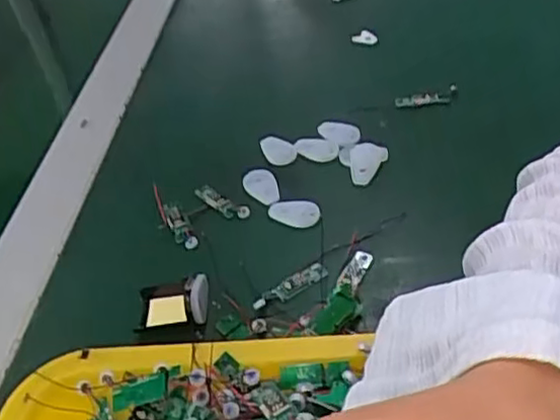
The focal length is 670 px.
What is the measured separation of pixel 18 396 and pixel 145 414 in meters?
0.065

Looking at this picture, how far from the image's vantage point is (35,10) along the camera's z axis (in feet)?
5.099

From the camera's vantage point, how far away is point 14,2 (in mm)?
1560

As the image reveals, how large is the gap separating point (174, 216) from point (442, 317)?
0.852ft

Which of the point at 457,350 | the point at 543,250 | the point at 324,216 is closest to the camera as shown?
the point at 457,350

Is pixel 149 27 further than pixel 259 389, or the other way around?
pixel 149 27

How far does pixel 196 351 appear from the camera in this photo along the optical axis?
34.7 centimetres

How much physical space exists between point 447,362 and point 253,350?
13.3cm

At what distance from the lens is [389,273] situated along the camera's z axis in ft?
1.349

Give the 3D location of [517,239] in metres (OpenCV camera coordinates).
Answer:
(0.103, 0.013, 0.280)

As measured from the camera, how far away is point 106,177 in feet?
1.682

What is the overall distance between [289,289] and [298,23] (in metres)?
0.381

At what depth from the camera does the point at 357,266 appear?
0.415 meters

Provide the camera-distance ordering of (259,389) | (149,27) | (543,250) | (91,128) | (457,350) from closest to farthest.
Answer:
(457,350), (543,250), (259,389), (91,128), (149,27)

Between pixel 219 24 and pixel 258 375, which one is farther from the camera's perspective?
pixel 219 24

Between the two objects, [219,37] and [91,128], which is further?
[219,37]

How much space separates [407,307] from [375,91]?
0.531 metres

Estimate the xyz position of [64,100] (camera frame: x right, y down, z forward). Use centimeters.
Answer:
(-48.4, -24.7, 159.4)

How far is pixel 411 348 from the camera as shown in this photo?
261 millimetres

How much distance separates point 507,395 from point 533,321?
39 mm

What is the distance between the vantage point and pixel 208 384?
333 millimetres

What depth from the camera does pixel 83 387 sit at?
0.355m

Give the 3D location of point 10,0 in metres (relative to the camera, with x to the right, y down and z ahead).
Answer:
(-0.582, -0.457, 1.557)
